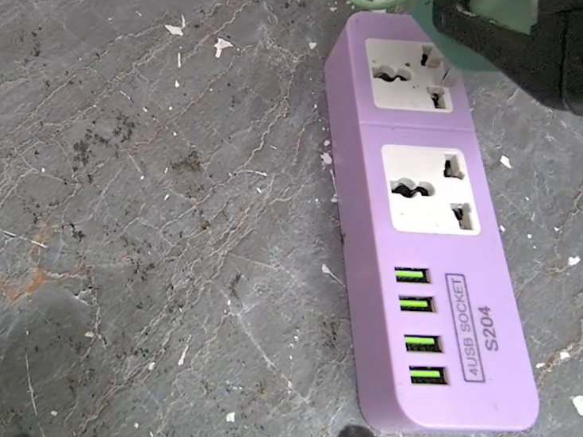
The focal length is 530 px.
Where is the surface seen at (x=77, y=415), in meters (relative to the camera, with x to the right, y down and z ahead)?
(-0.076, 0.065, 0.183)

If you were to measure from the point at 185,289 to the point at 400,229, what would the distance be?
0.084 metres

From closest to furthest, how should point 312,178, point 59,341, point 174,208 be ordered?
point 59,341, point 174,208, point 312,178

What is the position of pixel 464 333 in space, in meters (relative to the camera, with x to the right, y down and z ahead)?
(0.056, 0.036, 0.200)

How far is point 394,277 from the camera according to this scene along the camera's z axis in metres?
0.201

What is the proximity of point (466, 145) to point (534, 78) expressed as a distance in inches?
3.33

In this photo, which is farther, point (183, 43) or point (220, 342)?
point (183, 43)

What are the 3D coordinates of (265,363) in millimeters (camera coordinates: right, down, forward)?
(-12, 50, 208)

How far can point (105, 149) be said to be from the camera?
0.219 meters

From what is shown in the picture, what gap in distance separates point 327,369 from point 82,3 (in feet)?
0.632

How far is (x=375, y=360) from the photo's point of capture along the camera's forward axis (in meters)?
0.200

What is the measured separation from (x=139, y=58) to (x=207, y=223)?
0.084 m

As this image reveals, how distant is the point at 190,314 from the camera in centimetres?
20.6

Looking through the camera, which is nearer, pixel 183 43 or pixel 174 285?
pixel 174 285

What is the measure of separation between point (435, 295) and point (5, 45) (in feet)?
0.683

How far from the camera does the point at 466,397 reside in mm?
192

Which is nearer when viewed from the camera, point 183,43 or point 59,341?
point 59,341

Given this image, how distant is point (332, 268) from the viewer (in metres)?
0.229

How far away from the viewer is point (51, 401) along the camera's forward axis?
182 mm

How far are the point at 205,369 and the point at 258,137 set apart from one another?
9.7 cm

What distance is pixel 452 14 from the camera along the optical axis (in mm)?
197

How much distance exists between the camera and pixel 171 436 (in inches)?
7.50

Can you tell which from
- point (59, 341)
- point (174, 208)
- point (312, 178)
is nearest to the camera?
point (59, 341)
